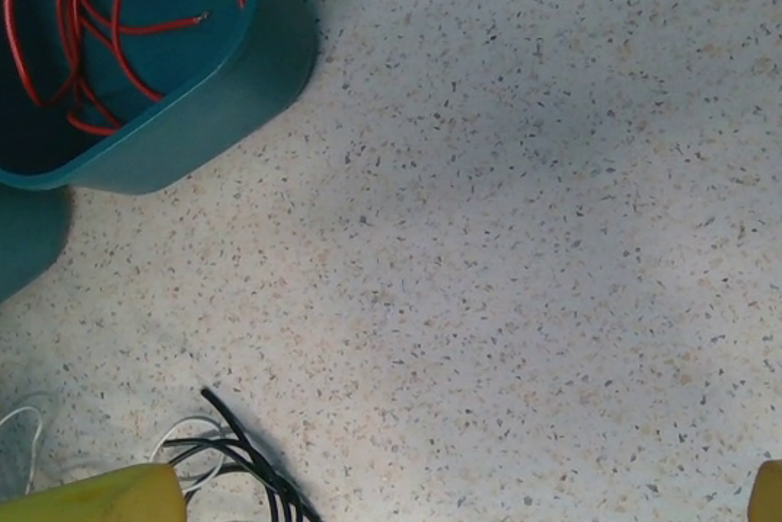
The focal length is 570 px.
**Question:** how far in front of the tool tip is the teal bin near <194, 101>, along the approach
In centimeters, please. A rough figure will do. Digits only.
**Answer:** 17

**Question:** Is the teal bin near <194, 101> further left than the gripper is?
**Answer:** Yes

